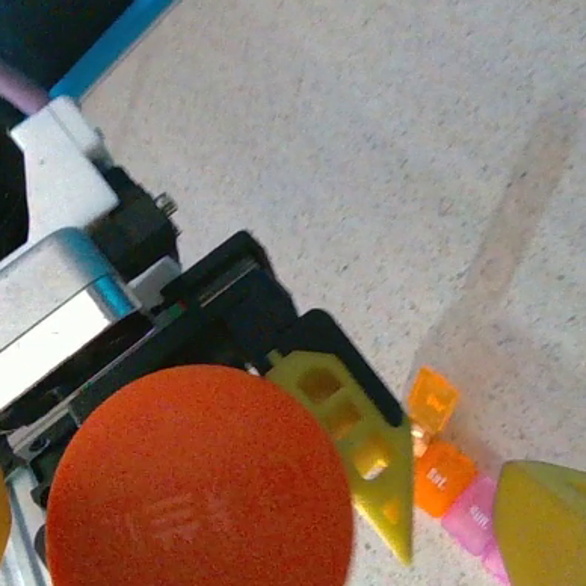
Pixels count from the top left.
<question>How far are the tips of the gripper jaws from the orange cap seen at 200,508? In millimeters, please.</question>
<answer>Estimated at 9 mm.</answer>
